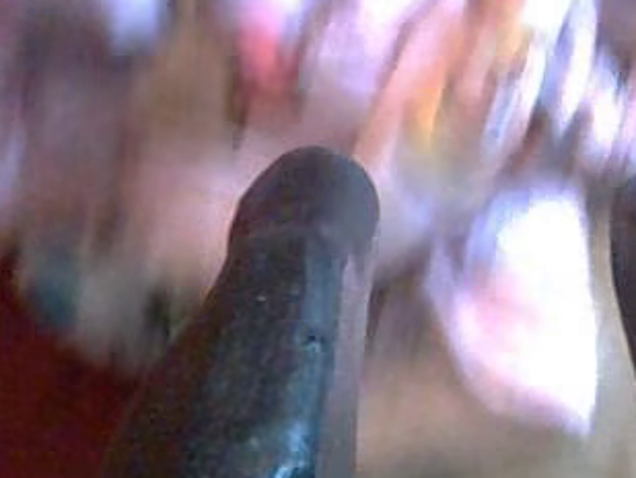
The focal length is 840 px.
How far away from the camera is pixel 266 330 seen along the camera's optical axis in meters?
0.066

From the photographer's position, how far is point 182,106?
29.9 cm

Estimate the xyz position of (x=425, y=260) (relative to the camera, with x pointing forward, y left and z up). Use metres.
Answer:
(0.299, -0.038, -0.008)

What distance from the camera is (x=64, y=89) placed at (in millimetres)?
345

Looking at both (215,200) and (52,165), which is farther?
(52,165)

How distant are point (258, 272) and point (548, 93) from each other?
222 millimetres

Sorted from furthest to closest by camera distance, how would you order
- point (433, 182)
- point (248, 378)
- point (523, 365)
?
point (523, 365)
point (433, 182)
point (248, 378)

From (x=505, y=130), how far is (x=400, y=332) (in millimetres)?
94

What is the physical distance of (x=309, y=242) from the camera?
0.076m

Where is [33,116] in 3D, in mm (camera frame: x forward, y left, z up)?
(349, 113, 50)

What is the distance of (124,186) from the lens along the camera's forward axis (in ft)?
1.086

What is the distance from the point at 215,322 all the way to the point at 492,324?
0.807 ft

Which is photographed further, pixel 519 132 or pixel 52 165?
pixel 52 165

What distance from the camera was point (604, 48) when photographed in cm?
31.4

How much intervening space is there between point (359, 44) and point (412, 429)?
14.7 cm

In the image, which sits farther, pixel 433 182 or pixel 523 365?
pixel 523 365

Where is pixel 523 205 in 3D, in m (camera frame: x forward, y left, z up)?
(0.310, -0.078, 0.013)

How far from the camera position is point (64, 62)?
0.342m

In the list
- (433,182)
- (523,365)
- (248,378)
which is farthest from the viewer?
(523,365)

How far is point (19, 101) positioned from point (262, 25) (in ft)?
0.382

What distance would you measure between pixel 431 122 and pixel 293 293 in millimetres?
193

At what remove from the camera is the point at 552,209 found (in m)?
0.315

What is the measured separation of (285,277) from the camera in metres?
0.071
